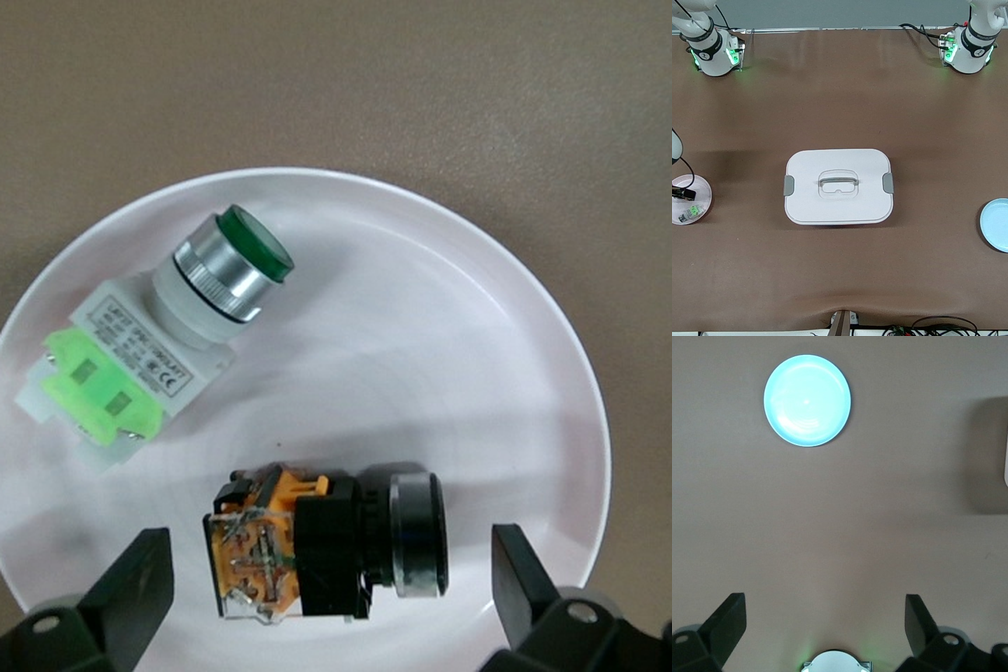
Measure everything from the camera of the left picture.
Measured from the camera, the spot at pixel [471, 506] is 175 millimeters away.
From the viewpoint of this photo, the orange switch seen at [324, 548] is 150 millimeters away.
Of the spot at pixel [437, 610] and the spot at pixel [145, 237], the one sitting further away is the spot at pixel [437, 610].
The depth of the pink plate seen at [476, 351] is 163 millimeters.
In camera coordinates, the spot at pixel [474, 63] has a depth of 149 millimeters.
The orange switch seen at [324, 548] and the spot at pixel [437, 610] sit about 62 millimeters from each other.
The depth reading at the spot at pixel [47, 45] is 154 millimeters.
